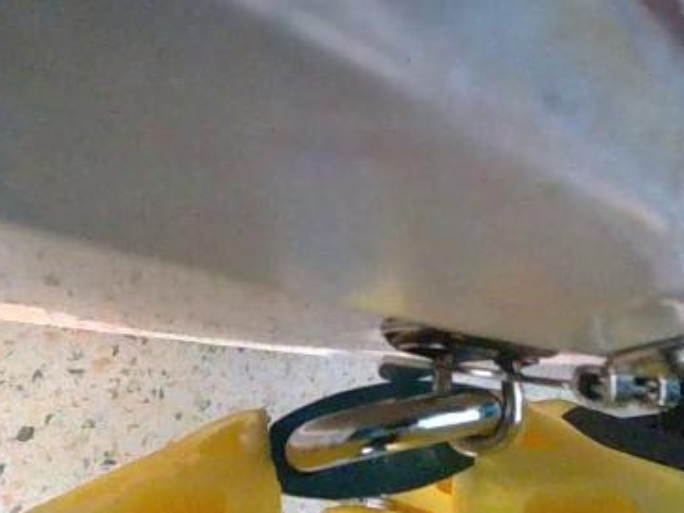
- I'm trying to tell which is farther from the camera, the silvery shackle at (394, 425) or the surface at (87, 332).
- The surface at (87, 332).
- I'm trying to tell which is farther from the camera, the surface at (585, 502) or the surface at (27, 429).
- The surface at (27, 429).
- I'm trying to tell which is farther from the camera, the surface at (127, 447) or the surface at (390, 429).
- The surface at (127, 447).
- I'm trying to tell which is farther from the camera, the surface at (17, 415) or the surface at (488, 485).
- The surface at (17, 415).
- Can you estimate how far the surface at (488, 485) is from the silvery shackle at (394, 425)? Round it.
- Approximately 1 cm.
